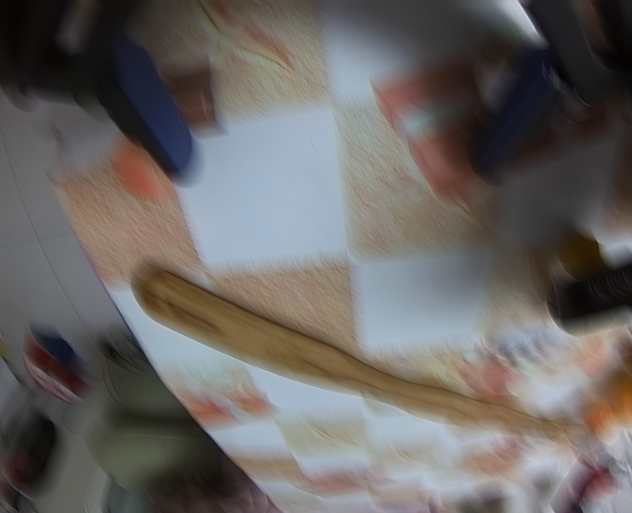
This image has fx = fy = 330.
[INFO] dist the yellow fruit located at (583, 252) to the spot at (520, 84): 8.9 cm
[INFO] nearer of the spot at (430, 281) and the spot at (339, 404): the spot at (430, 281)
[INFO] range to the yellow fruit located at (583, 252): 10.9 cm
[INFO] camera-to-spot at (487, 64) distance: 8.8 cm
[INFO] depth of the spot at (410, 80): 9.5 cm
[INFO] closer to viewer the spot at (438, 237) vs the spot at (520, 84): the spot at (520, 84)
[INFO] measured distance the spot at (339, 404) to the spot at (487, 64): 20.4 cm
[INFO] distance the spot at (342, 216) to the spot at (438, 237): 4.1 cm
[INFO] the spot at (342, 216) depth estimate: 12.6 cm
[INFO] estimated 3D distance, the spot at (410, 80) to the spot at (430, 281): 8.7 cm
